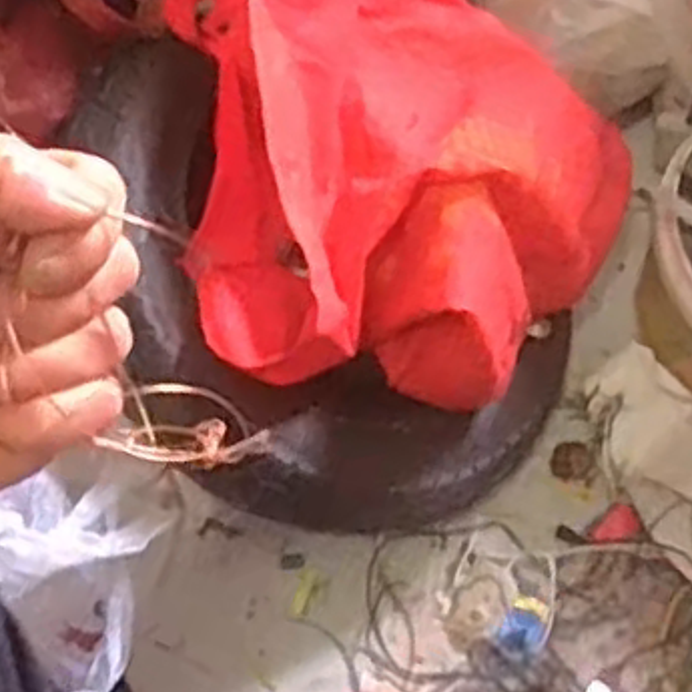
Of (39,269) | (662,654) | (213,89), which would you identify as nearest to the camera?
(39,269)

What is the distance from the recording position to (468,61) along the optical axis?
78.0 centimetres

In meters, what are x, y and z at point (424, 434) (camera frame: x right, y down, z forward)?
(0.052, 0.059, 0.778)

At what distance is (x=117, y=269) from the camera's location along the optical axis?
32.7cm

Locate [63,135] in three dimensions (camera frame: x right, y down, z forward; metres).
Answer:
(-0.191, -0.143, 0.786)

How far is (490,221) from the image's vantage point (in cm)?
70.2

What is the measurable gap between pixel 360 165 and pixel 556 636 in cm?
36.7

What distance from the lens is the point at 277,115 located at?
69.3 centimetres

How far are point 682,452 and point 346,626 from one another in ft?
0.91

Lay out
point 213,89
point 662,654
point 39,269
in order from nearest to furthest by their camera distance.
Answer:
point 39,269 < point 213,89 < point 662,654

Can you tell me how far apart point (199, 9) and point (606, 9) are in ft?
1.03

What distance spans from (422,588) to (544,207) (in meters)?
0.30

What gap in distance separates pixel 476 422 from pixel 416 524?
0.300 ft

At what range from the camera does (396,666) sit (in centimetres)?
83.4

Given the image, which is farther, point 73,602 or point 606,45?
point 606,45

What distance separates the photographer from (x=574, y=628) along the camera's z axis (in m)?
0.85

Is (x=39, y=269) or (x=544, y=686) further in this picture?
(x=544, y=686)

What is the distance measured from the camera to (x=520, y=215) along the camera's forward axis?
0.75m

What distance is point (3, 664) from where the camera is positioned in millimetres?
467

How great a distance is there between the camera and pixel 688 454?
2.810 feet

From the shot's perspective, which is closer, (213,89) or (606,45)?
(213,89)

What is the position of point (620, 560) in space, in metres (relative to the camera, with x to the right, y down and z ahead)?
(0.204, 0.160, 0.870)

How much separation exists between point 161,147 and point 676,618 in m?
0.49
